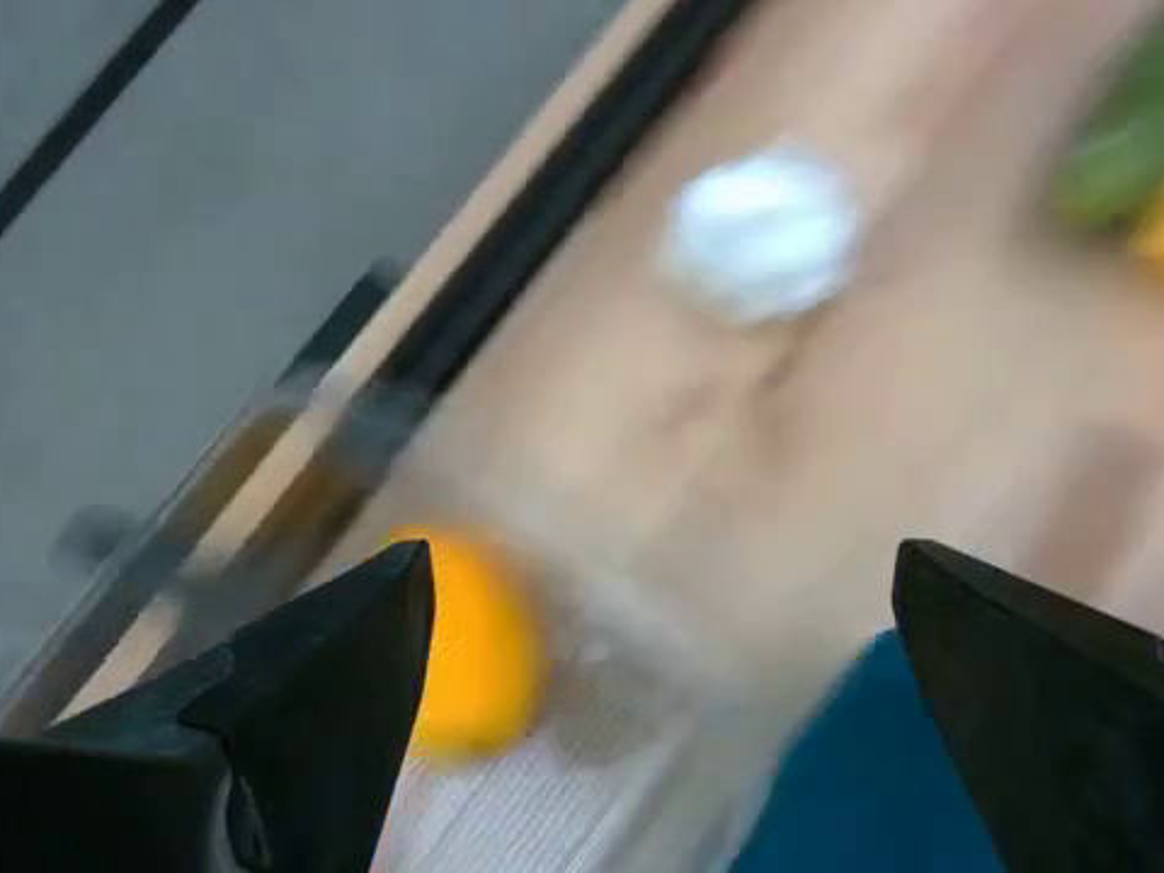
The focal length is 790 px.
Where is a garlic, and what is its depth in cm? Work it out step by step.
Location: (765, 231)
Edges: (743, 157), (783, 317)
Apparent size = sqrt((783 - 743)^2 + (317 - 157)^2) = 165 px
Real size ≈ 5.6 cm
Depth = focal length * real size / apparent size = 790 * 5.6 / 165 = 26.8 cm
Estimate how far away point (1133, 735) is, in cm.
6.5
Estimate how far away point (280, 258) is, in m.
1.32
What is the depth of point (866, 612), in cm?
26.4
